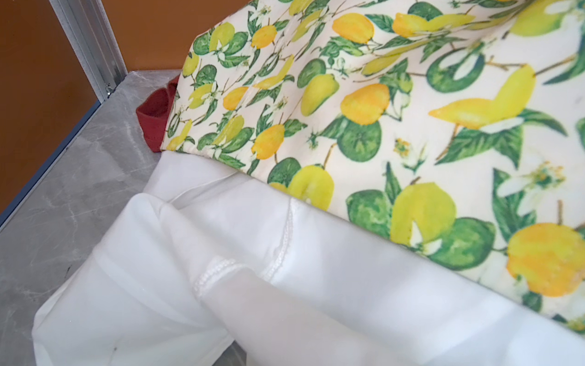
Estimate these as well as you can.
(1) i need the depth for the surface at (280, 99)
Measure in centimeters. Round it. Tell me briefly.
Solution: I'd estimate 19 centimeters.
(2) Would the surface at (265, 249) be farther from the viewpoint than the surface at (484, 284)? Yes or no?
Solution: yes
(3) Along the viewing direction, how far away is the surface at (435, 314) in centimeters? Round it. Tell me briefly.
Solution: Roughly 12 centimeters from the viewpoint.
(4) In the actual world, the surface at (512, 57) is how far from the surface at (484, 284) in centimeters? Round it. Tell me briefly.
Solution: That's roughly 8 centimeters.
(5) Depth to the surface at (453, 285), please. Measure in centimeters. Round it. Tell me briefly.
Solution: The depth is 12 centimeters.
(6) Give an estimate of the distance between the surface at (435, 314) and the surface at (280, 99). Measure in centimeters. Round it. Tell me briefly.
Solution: Looks like 13 centimeters.
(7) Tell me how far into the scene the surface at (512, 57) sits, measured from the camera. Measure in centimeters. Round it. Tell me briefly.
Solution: I'd estimate 12 centimeters.
